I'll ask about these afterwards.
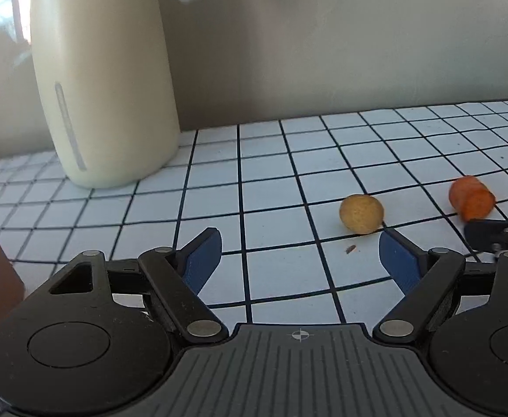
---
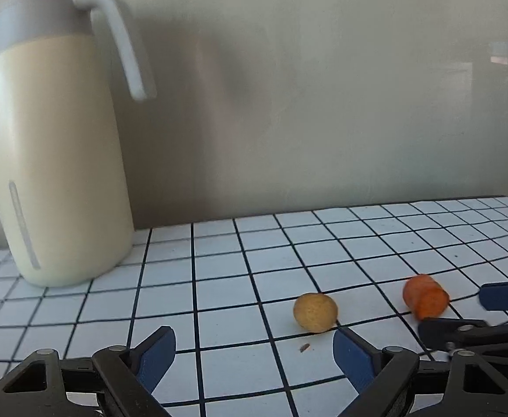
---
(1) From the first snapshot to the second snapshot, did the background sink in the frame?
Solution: yes
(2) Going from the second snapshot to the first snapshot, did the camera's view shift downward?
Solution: yes
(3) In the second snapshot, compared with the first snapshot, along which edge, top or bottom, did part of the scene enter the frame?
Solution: top
